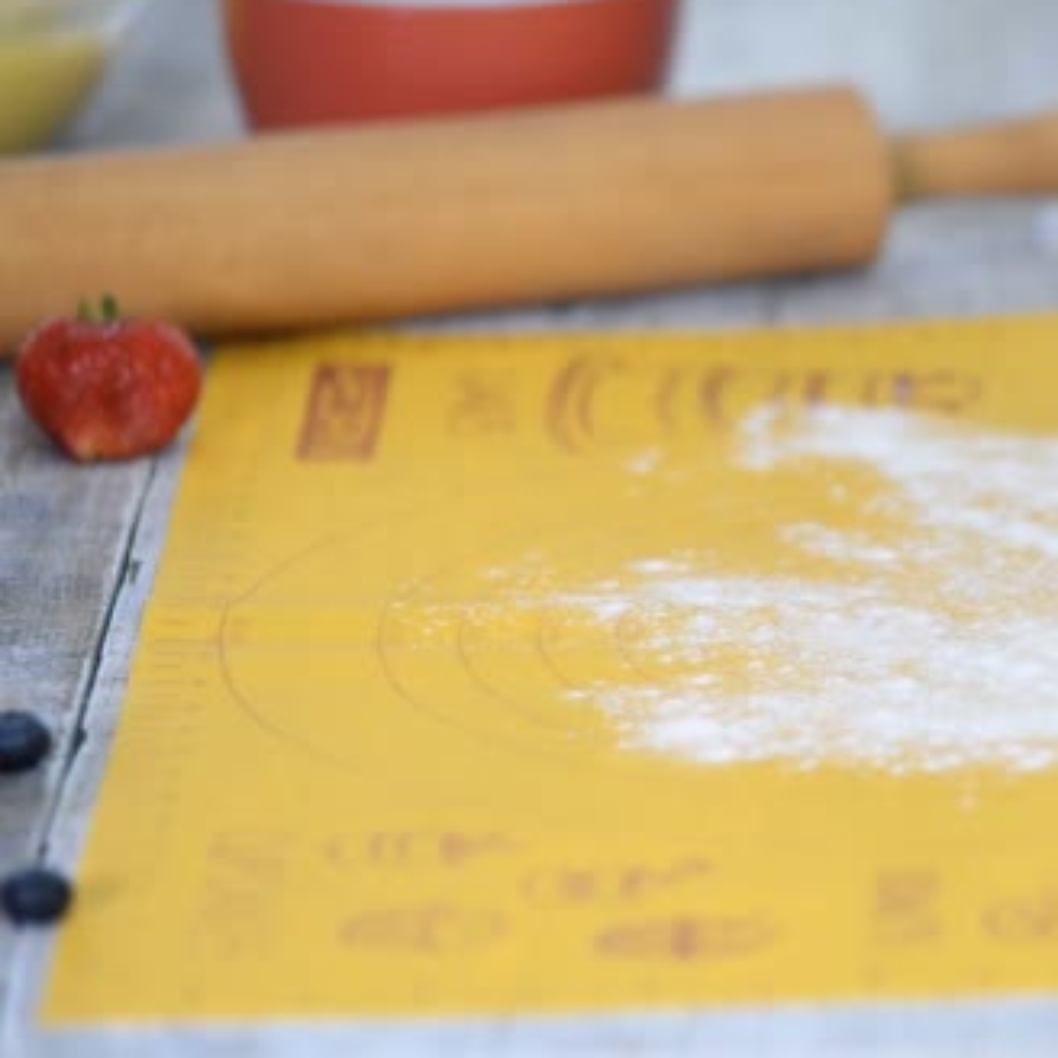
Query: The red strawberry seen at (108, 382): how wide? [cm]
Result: I'd put it at 4 centimetres.
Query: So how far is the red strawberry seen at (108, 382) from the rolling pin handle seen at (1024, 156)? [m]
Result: ~0.24 metres
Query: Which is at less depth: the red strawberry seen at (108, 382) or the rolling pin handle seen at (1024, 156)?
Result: It's the red strawberry.
